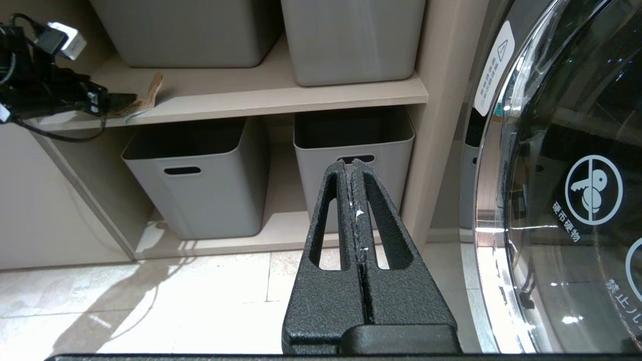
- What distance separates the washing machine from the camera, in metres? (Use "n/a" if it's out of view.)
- 0.270 metres
